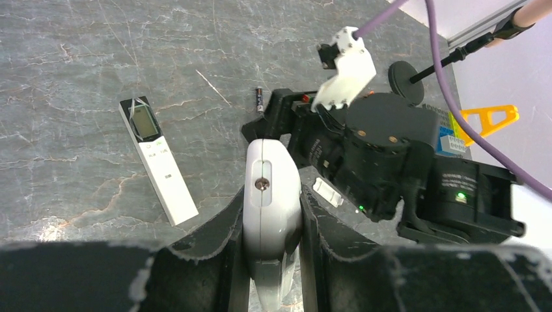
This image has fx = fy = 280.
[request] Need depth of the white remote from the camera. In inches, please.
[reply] 3.8 inches from the camera.
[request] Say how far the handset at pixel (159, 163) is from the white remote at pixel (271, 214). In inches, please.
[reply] Straight line: 9.9 inches.
